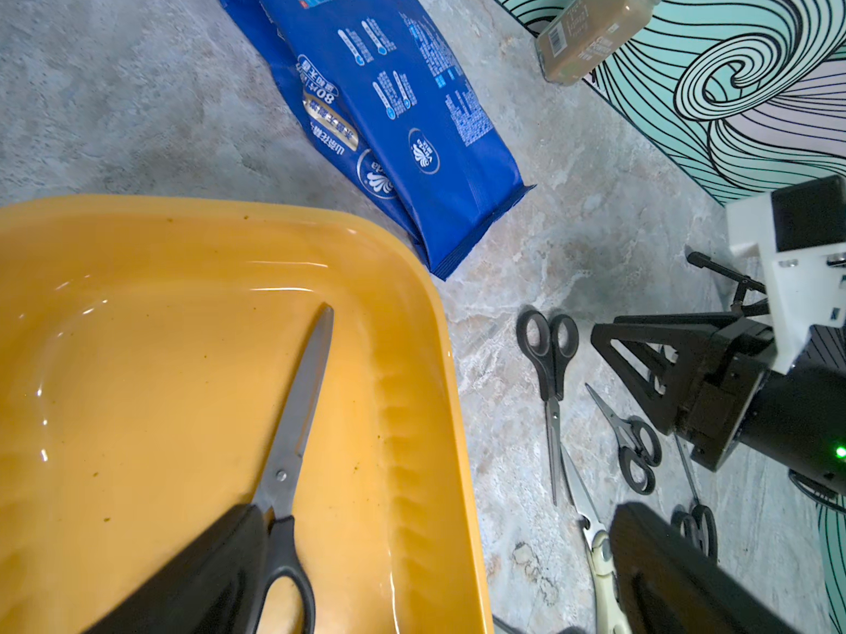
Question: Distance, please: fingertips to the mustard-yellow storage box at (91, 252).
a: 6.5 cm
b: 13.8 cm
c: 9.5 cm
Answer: b

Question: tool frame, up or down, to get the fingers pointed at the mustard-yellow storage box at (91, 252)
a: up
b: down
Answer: a

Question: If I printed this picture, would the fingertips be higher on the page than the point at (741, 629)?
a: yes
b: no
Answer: a

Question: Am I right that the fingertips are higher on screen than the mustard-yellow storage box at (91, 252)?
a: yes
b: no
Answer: b

